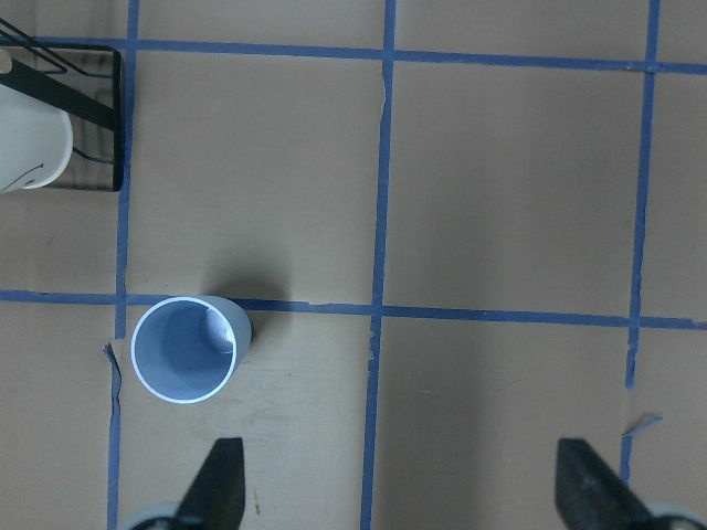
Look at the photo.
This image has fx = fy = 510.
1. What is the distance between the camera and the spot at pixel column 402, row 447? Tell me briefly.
Somewhere near 19.1 inches.
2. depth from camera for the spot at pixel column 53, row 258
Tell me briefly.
Close to 19.0 inches.
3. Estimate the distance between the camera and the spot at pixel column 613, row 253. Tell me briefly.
18.9 inches.
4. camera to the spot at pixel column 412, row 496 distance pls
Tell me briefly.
Roughly 19.1 inches from the viewpoint.
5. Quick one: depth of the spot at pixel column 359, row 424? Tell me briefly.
About 19.1 inches from the camera.
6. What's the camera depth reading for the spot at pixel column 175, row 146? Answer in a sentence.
It's 18.9 inches away.
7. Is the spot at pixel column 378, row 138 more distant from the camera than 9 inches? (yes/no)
Yes
